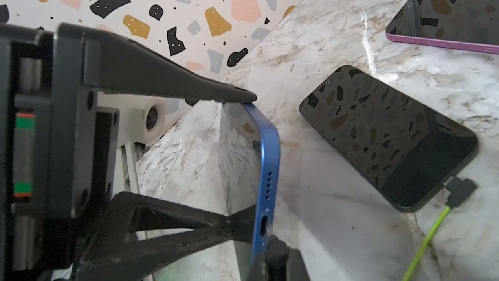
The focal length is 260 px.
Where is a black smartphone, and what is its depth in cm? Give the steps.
Location: (399, 142)
Endpoints: (352, 165), (415, 100)
Apparent size = √((415 - 352)² + (165 - 100)²) = 91 px
Real size ≈ 7.0 cm
Depth = focal length × real size / apparent size = 260 × 7.0 / 91 = 20.0 cm
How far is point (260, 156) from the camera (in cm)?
11.2
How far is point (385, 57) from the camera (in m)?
0.27
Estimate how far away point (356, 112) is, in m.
0.24
